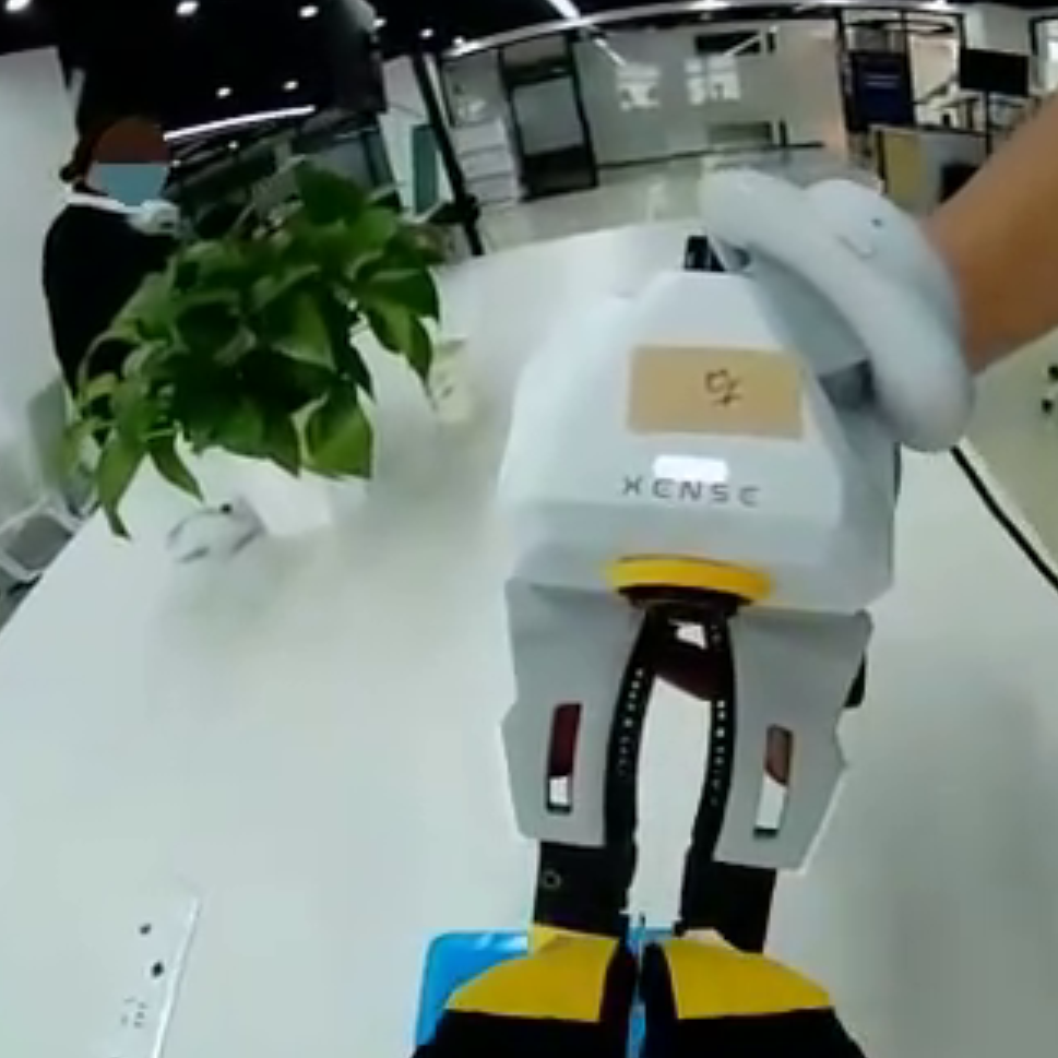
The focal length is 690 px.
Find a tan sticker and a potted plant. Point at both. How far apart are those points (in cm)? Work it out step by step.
Tan sticker: at (689, 388), depth ~ 9.6 cm
Potted plant: at (237, 355), depth ~ 43.2 cm
Offset across the image ~ 35.3 cm
Depth offset = 43.2 - 9.6 = 33.6 cm
Total distance = sqrt(offset across the image**2 + depth offset**2) = sqrt(35.3**2 + 33.6**2) = 48.7 cm
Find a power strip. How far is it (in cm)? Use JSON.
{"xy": [149, 938], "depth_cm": 31.9}
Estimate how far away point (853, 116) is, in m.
4.44
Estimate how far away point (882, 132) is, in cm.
400.5
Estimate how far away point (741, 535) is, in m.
0.10
